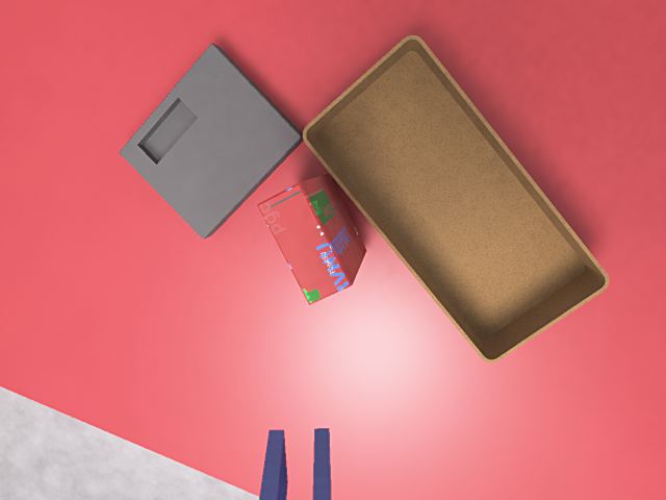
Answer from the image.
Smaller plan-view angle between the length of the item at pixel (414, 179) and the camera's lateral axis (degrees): 50°
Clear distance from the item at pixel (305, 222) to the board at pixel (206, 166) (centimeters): 1.6 centimetres
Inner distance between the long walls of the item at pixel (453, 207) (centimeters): 6.5 centimetres
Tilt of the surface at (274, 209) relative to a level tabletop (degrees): 0°
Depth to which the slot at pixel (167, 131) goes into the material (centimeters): 0.6 centimetres
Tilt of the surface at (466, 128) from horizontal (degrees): 1°
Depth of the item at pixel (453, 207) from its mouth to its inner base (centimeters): 2.7 centimetres
